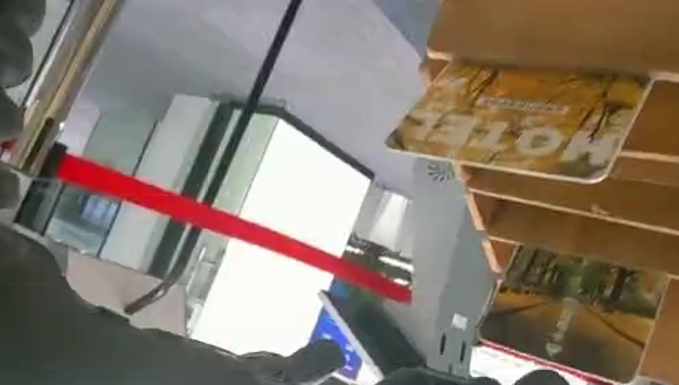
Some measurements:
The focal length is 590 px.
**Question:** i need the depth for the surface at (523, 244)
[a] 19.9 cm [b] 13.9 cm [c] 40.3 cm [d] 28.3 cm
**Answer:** a

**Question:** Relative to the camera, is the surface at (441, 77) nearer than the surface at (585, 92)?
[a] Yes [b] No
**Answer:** b

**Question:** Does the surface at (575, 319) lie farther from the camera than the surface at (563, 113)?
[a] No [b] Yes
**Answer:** b

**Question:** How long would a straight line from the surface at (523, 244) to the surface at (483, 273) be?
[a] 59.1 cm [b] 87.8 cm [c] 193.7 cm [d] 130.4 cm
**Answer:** d

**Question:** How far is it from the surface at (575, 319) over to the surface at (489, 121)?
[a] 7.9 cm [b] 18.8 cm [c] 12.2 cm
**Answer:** a

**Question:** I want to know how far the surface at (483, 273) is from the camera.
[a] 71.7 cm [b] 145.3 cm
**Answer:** b

